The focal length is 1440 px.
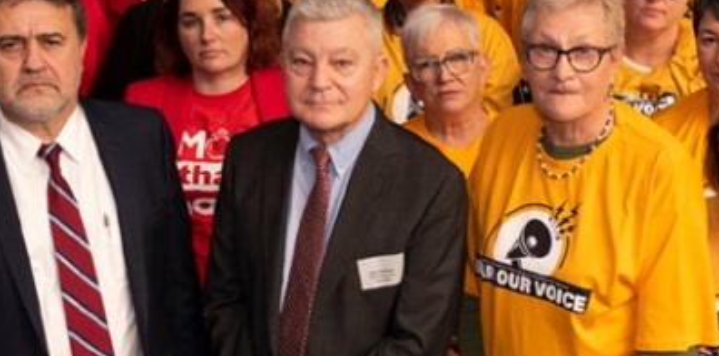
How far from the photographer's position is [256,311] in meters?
2.90

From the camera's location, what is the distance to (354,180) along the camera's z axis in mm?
2788

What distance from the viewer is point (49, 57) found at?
2.85 meters

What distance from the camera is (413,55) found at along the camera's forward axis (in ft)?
11.0

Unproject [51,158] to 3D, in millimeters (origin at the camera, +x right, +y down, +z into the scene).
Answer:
(-617, -38, 2894)

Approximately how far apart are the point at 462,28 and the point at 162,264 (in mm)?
893

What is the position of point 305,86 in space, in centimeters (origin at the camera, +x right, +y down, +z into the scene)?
(-10, -18, 280)

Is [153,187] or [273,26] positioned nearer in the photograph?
[153,187]

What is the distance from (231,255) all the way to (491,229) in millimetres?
539

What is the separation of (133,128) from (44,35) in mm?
278

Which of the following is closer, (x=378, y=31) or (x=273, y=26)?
(x=378, y=31)

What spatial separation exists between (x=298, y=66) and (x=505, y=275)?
0.58m

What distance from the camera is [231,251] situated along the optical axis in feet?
9.77

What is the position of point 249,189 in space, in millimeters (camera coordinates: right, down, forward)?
(-222, 24, 2914)

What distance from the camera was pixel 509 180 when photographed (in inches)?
114

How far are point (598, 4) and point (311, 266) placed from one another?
747mm

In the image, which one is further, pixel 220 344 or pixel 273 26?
pixel 273 26

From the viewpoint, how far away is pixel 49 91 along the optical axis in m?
2.84

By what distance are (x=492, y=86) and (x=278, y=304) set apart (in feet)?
4.23

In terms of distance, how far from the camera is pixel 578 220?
2.76m

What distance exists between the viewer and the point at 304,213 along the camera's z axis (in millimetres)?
2838
